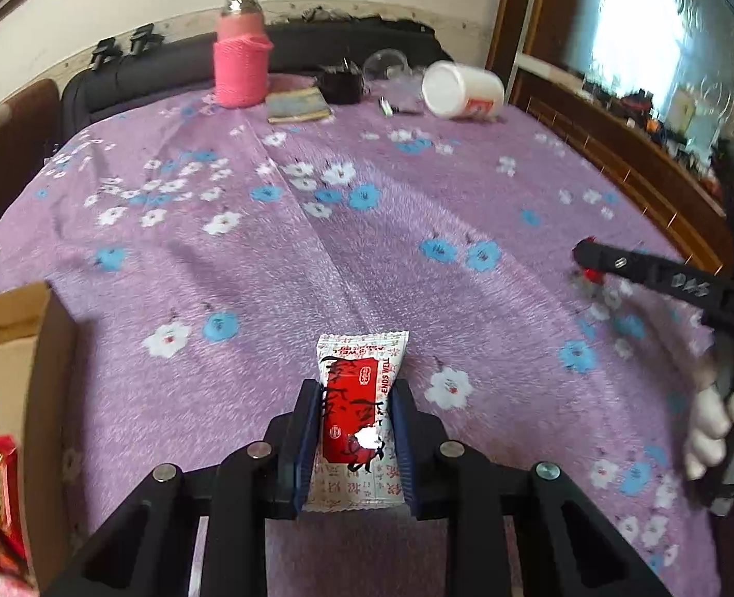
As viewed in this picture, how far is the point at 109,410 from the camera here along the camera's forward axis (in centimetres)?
11.5

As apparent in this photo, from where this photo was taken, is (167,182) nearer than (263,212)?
No

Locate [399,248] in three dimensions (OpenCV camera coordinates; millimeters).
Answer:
(22, -33, 209)

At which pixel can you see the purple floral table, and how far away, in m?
[306, 247], 0.196 m

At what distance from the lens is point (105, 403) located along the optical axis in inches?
4.58

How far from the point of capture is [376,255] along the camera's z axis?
20.1cm

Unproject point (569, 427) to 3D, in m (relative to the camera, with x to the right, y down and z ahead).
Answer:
(0.114, 0.071, 0.141)

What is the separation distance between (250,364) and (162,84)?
1.393m

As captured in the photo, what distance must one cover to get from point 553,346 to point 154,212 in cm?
30.4

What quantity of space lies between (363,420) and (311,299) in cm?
8.5

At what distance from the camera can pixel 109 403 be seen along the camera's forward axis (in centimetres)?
11.7

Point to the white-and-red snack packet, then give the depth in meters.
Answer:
(360,398), 0.110 meters

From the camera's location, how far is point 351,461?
98mm

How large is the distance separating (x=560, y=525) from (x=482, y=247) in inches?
7.26

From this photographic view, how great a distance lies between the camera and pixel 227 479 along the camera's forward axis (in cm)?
6.0

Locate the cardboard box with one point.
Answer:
(5, 371)

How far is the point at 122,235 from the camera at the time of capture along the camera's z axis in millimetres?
185

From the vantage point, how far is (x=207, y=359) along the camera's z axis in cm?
14.3

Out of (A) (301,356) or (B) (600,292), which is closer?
(A) (301,356)
